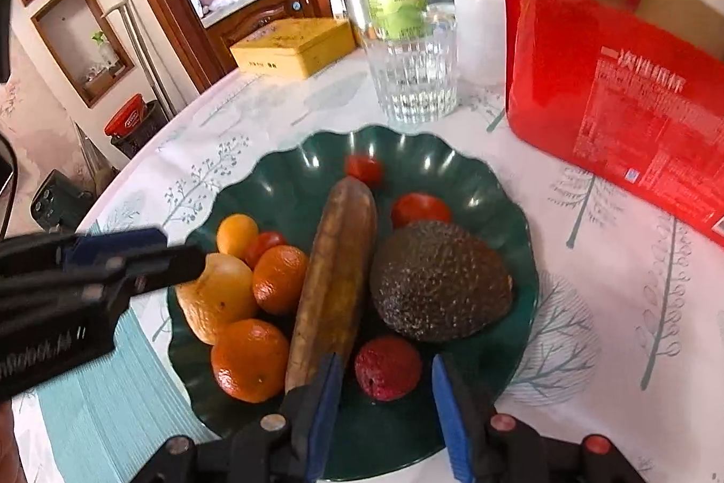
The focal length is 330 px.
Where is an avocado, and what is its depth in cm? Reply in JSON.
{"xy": [439, 282], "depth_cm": 13.9}
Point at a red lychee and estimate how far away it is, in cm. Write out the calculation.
Position in the image: (388, 367)
Opposite edges: (356, 380), (420, 355)
Size in the image = √((420 − 356)² + (380 − 355)²) = 69 px
True size ≈ 3.3 cm
Depth = focal length × true size / size in the image = 330 × 3.3 / 69 = 15.8 cm
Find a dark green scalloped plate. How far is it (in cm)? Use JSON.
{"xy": [482, 175], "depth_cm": 20.1}
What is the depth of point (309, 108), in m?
0.313
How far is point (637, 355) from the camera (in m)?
0.155
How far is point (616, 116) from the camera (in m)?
0.156
